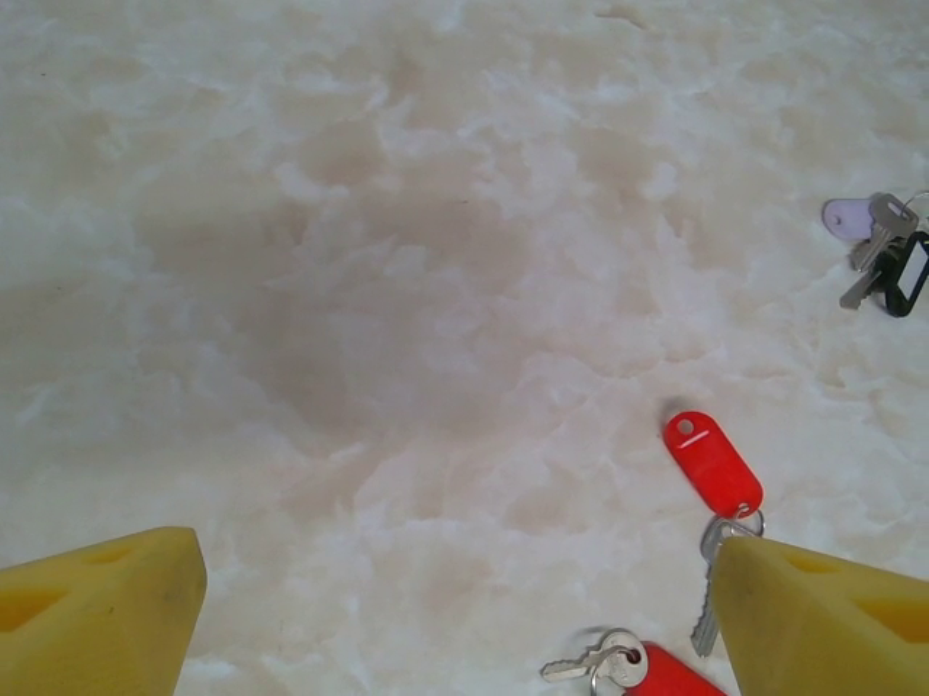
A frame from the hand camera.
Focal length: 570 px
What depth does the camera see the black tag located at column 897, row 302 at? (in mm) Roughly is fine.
274 mm
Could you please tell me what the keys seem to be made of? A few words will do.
Silvery metal
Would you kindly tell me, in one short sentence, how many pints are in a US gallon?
There are eight pints in a US gallon.
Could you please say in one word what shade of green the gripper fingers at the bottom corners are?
Yellow
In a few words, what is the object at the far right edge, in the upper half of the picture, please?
A bunch of keys with tags
